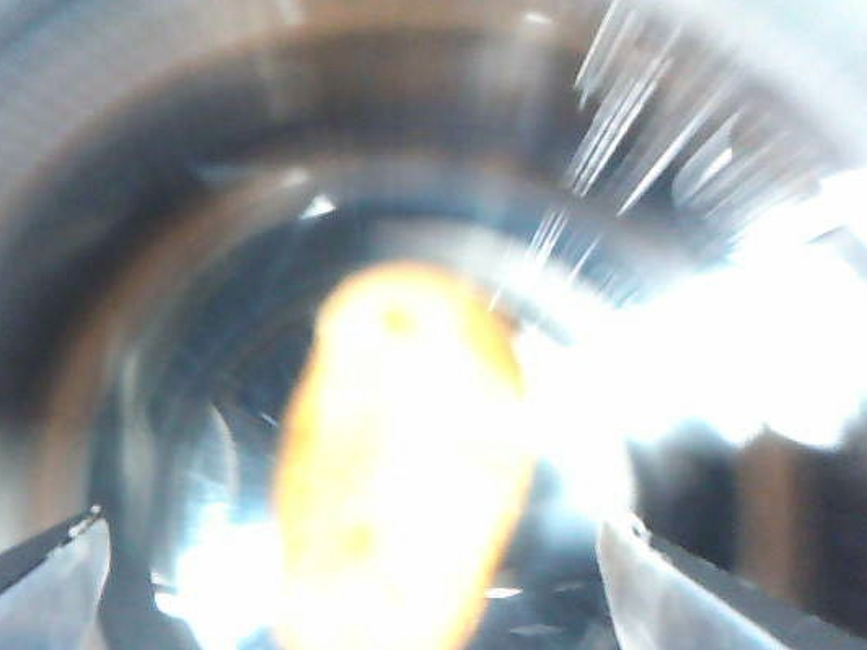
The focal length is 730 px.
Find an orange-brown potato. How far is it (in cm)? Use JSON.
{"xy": [395, 489], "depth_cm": 15.6}
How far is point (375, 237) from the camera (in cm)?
21.1
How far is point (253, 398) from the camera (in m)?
0.212
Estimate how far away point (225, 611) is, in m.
0.206
